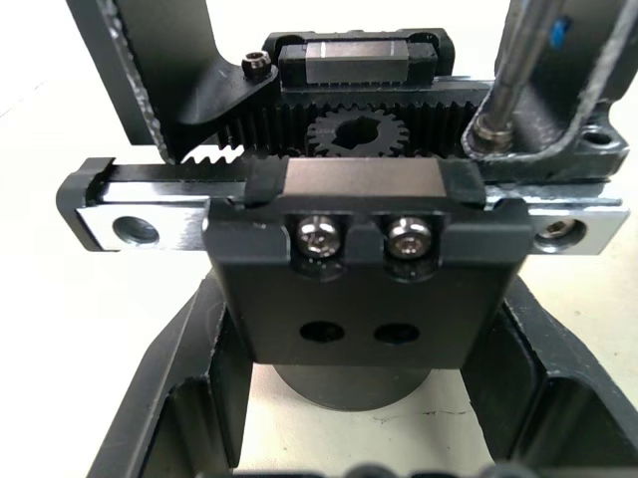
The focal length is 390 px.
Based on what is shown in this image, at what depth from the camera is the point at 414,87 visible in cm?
7.0

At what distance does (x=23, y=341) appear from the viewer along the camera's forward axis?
4.24 inches

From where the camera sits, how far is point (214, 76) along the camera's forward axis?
2.47 inches

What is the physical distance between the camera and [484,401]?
0.069m

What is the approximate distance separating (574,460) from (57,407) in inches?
4.32

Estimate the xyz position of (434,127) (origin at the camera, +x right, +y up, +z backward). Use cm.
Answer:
(2.1, 2.0, -6.9)

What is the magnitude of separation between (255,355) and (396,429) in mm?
48

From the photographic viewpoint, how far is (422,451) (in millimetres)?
87

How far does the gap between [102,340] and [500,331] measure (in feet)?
0.328

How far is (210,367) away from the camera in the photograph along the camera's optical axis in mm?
58

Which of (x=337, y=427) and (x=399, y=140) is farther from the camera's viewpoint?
(x=337, y=427)

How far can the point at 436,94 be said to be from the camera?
69 mm

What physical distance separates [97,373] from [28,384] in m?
0.018

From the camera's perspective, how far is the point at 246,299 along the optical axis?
0.173ft

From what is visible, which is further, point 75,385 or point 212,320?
point 75,385

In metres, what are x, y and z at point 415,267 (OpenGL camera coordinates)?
(0.013, -0.004, -0.051)

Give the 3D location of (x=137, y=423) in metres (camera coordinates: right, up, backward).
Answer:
(-0.025, -0.025, -0.052)

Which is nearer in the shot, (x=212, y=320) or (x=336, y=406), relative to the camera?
(x=212, y=320)

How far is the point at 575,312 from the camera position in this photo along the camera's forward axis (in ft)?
0.352

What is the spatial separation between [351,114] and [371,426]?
0.230 ft
